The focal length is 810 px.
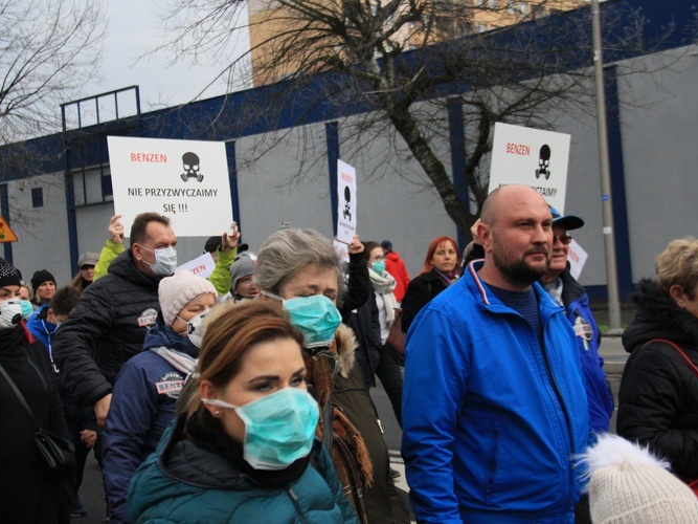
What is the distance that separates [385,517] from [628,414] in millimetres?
1137

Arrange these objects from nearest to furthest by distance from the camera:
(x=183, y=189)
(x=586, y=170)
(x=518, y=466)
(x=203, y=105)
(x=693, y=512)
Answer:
1. (x=693, y=512)
2. (x=518, y=466)
3. (x=183, y=189)
4. (x=586, y=170)
5. (x=203, y=105)

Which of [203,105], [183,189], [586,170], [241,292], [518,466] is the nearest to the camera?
[518,466]

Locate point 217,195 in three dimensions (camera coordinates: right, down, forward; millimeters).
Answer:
(-1040, -524, 6417)

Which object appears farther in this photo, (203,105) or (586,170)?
(203,105)

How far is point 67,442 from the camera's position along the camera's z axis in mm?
3795

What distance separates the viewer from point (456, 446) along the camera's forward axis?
2739 mm

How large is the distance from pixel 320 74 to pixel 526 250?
13.8 m

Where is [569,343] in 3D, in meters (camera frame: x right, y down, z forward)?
(0.82, 0.30, 3.01)

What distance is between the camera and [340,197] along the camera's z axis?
19.6 ft

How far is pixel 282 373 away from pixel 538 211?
1.16 meters

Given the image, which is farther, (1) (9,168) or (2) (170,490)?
(1) (9,168)

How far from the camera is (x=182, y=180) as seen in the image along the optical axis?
6254 millimetres

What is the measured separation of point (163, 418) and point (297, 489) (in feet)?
4.42

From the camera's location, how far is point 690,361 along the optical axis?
129 inches

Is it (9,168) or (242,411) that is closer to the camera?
(242,411)

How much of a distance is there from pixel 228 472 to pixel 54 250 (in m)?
29.5

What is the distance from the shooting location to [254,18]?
663 inches

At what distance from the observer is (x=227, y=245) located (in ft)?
19.3

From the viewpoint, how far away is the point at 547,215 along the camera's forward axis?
112 inches

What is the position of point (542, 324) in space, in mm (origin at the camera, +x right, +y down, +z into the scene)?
(685, 220, 2873)

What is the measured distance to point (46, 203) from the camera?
29630 millimetres

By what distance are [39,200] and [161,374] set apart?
2881 centimetres
